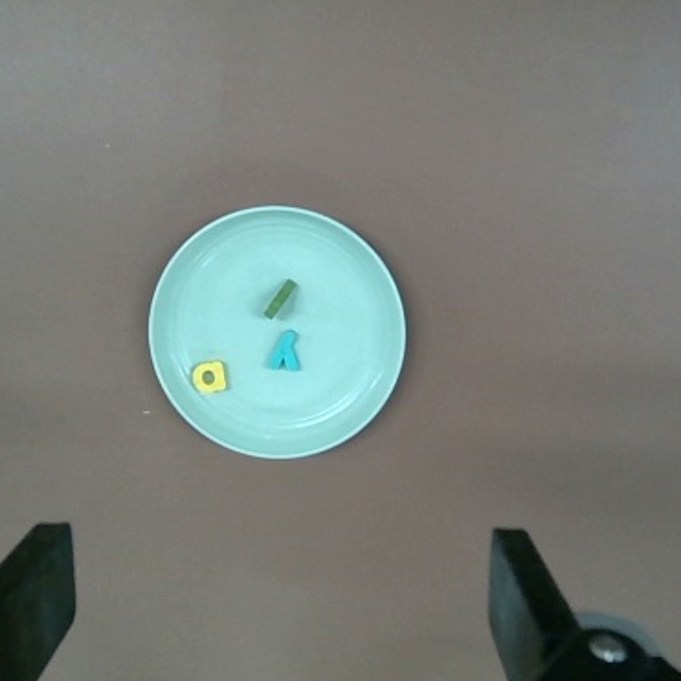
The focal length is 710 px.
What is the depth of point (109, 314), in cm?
57.5
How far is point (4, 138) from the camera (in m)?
0.557
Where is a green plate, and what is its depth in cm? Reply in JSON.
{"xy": [340, 382], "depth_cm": 57.2}
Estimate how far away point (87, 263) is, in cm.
56.9
